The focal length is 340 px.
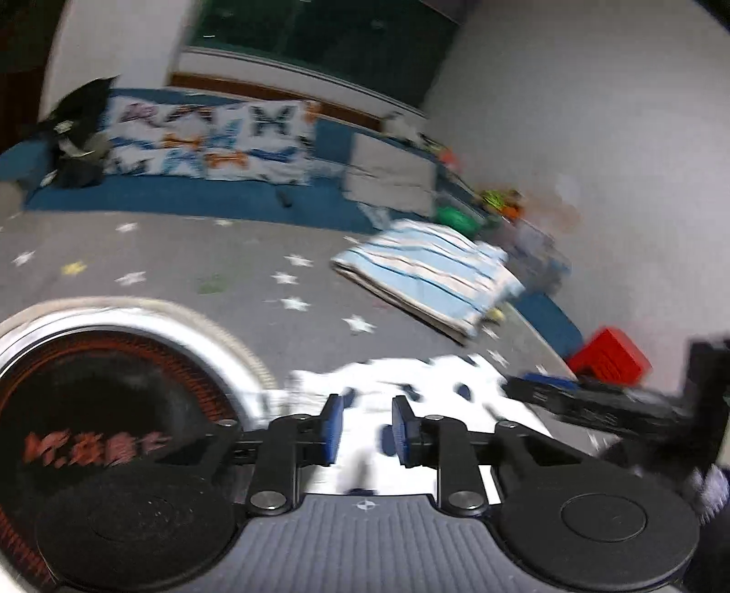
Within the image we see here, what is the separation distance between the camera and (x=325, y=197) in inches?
66.44

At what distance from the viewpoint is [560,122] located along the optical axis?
153.8cm

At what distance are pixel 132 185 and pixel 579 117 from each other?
233.2 cm

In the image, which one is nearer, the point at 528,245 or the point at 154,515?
the point at 154,515

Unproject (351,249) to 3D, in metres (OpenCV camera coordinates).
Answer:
(-0.020, -0.096, 0.461)

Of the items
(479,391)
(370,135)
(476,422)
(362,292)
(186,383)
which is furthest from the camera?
(370,135)

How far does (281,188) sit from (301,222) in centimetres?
38.0

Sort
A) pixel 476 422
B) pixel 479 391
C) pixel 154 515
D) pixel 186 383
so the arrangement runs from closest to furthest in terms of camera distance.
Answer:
pixel 154 515
pixel 186 383
pixel 476 422
pixel 479 391

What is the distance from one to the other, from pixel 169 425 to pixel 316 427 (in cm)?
15.7

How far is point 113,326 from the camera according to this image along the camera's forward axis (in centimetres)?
23.1

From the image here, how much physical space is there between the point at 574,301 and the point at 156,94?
2.45 metres

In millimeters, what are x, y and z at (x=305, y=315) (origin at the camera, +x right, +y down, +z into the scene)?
(-63, -3, 341)

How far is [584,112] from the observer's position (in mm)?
1392

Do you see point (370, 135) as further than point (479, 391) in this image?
Yes

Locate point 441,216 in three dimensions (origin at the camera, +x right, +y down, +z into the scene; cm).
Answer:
(43.5, -59.1, 187.0)

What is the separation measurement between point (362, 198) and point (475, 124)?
1.17 m

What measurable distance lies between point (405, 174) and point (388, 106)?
2.863 ft

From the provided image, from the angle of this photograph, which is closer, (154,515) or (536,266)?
(154,515)

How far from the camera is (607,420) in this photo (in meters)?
0.17

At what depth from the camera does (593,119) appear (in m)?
1.35

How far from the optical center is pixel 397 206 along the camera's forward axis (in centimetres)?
192.0

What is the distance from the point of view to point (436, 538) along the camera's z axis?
4.8 cm

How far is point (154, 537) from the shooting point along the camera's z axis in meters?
0.04
